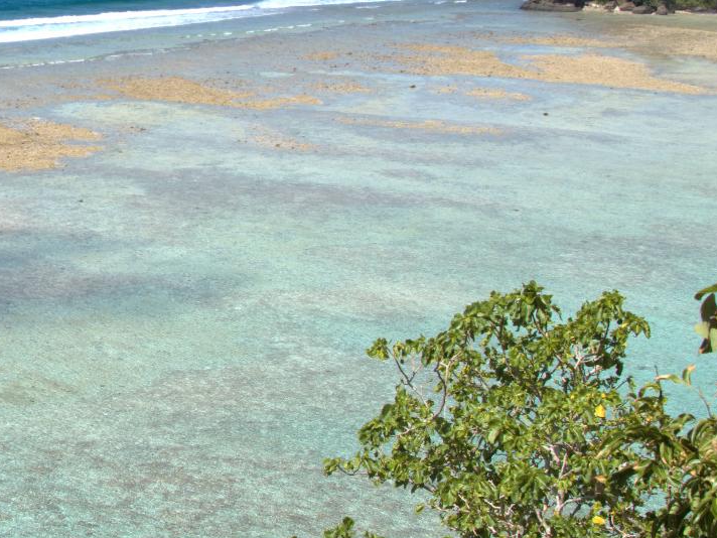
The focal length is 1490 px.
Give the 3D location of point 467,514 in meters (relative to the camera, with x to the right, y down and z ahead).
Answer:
(0.34, 0.79, 4.92)

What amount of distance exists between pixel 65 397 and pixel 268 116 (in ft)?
40.4

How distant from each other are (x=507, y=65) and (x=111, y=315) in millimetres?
17126

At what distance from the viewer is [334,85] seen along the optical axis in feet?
85.4

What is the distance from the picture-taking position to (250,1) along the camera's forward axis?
4452cm

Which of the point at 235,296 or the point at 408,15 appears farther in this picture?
the point at 408,15

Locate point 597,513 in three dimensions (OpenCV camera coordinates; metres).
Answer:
(0.70, 0.73, 4.64)

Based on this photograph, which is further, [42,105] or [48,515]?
[42,105]

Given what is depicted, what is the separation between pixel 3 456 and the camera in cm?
980

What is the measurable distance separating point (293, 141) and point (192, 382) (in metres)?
9.69

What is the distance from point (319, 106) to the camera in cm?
2377

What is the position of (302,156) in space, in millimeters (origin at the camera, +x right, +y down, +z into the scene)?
(-735, -1475, 19592)

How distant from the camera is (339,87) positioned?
2580 cm

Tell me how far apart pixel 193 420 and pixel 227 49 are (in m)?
21.2

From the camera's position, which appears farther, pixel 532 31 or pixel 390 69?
pixel 532 31

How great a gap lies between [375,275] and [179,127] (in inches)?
326

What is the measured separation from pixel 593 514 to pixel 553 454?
0.47m

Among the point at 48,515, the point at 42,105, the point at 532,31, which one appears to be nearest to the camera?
the point at 48,515

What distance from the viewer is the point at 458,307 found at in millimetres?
13414

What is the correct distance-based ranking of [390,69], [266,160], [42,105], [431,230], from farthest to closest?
[390,69] → [42,105] → [266,160] → [431,230]

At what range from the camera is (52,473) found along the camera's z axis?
9.62m

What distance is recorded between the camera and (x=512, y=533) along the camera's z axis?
491cm

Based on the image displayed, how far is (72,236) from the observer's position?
50.2 feet
